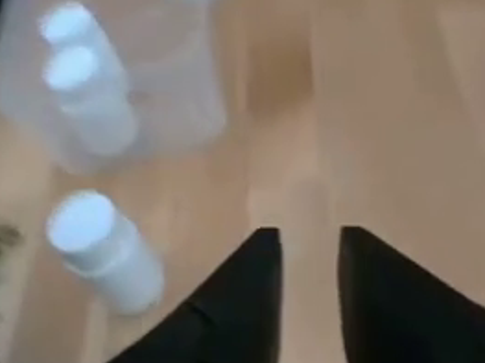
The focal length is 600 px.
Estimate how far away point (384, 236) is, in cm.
32.5
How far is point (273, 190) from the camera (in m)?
0.364
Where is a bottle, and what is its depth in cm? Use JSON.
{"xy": [109, 257], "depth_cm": 29.8}
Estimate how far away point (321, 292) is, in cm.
31.3
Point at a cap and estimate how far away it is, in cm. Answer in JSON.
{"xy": [89, 227], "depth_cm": 29.2}
